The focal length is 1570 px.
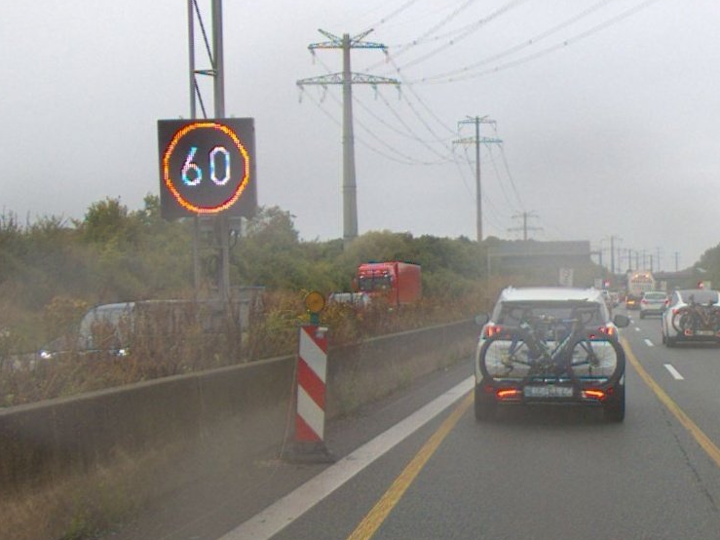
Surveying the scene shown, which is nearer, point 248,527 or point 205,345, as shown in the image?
point 248,527

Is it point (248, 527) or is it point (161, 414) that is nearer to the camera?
point (248, 527)

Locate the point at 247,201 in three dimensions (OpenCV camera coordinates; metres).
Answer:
(-1.30, -0.77, 19.00)

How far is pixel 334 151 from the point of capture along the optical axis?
14.7 metres

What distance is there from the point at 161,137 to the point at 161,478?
7.91m

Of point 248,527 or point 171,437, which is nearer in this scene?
point 248,527

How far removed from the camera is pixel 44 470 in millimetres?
9781

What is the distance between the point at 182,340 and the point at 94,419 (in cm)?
585

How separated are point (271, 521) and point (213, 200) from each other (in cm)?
879

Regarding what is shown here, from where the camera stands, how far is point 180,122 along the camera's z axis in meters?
18.9

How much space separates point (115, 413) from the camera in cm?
1113

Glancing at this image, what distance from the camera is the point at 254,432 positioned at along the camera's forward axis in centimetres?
1485

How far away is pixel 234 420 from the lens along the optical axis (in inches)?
560

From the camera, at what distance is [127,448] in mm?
11241

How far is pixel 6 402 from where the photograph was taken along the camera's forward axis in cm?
1050

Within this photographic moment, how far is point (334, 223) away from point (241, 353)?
9.44 feet

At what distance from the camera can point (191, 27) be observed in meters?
19.2

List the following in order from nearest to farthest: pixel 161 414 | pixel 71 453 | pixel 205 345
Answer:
pixel 71 453, pixel 161 414, pixel 205 345

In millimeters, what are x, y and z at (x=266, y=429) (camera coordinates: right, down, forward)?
(-874, 1446, 15271)

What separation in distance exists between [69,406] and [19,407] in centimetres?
94

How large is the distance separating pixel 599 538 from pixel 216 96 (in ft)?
35.3

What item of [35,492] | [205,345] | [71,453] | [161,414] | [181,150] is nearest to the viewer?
[35,492]

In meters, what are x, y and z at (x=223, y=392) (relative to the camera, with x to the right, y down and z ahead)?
(-1.18, 1.02, 14.12)
